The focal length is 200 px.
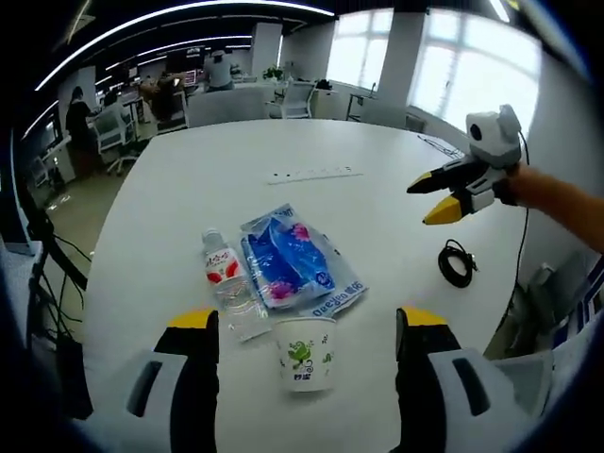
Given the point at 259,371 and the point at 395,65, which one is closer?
the point at 259,371

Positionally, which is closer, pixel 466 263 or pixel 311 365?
pixel 311 365

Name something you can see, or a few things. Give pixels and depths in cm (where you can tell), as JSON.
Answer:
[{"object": "bare forearm", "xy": [565, 203]}, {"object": "white desk", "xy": [170, 189], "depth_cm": 41.2}, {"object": "clear plastic bottle", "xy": [226, 274]}, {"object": "coiled black cable", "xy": [457, 263]}, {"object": "long white power strip", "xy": [311, 174], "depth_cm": 53.1}, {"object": "paper cup", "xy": [306, 352], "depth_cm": 16.7}]

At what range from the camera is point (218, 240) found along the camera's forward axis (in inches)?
11.10

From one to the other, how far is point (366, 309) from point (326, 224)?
18.5 cm

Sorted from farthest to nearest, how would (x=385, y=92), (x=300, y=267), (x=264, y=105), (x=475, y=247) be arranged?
1. (x=385, y=92)
2. (x=264, y=105)
3. (x=475, y=247)
4. (x=300, y=267)

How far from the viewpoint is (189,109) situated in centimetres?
78.0

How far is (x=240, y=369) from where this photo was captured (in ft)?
0.606

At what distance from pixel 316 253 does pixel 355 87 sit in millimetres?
3831

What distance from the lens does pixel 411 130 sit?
207.0 centimetres

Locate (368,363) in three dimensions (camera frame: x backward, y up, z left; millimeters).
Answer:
(-208, -185, -81)

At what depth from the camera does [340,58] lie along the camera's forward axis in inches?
120.86

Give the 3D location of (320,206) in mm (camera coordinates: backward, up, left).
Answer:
(-433, 39, -27)

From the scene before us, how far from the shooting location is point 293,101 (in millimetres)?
2162

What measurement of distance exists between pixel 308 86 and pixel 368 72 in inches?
60.53

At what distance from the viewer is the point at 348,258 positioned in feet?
1.112

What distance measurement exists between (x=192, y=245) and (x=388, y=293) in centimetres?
34.4

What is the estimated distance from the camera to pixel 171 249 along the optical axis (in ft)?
0.957
